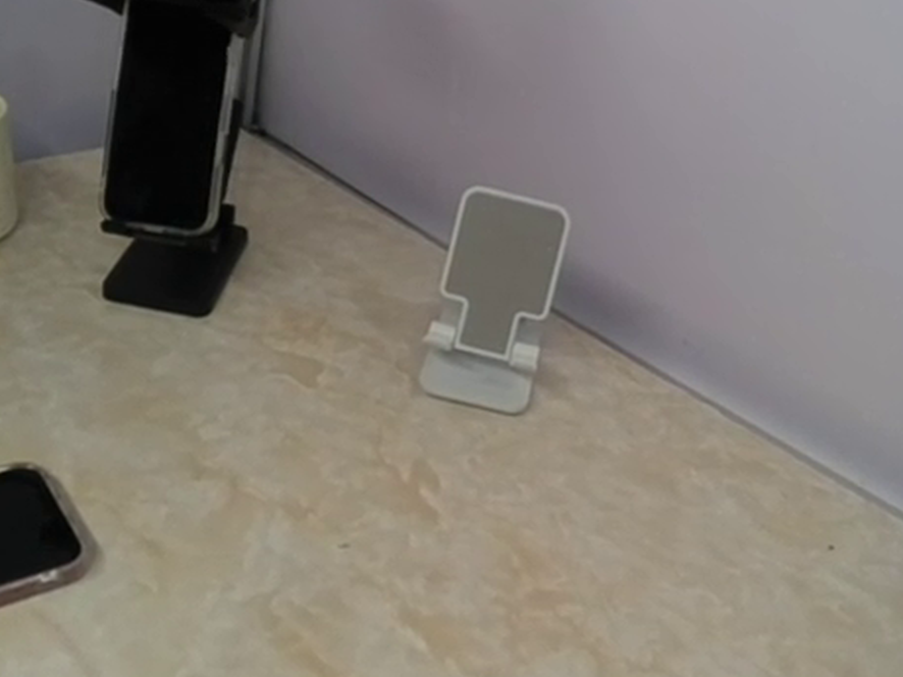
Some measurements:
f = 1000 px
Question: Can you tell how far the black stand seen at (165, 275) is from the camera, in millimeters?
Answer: 618 millimeters

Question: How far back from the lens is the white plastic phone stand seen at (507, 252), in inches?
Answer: 22.9 inches

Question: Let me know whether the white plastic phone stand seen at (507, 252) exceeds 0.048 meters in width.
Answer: yes

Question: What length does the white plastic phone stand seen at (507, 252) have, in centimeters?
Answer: 12.4 centimeters

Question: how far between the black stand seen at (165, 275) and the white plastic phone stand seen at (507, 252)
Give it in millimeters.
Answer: 223 millimeters

